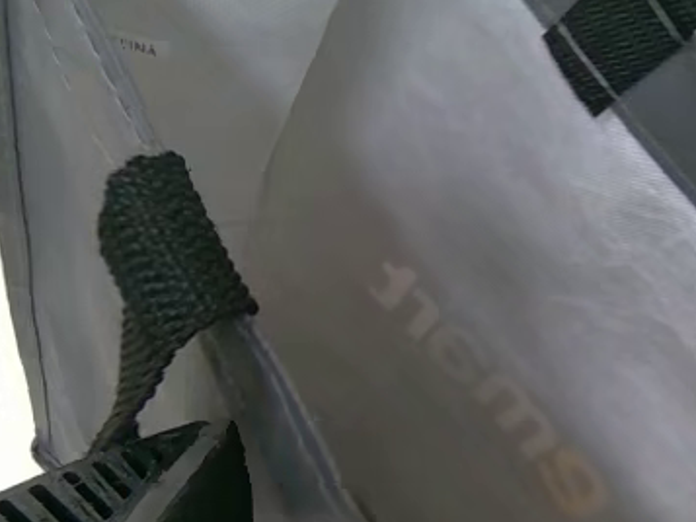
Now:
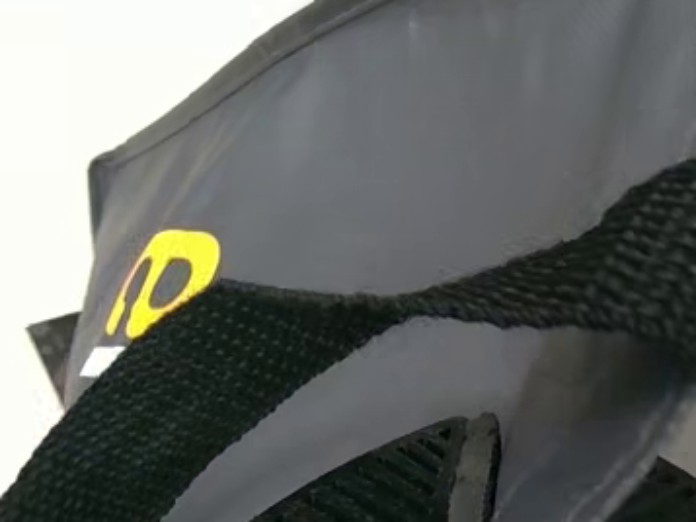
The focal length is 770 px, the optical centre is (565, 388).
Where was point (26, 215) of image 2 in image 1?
out of view
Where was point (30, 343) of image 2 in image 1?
out of view
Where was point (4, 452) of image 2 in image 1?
out of view
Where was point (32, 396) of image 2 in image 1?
out of view
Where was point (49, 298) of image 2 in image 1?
out of view
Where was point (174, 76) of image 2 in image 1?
out of view
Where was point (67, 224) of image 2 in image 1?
out of view
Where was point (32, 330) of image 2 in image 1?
out of view
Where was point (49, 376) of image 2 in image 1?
out of view
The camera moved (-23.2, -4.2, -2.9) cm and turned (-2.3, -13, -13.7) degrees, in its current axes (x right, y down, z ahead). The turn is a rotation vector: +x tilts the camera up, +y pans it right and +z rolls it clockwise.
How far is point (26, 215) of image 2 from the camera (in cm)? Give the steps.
Same point in image 1: out of view, so can't triangulate
Depth ≈ 39.6 cm
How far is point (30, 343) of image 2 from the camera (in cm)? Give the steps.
Same point in image 1: out of view, so can't triangulate
Depth ≈ 38.2 cm
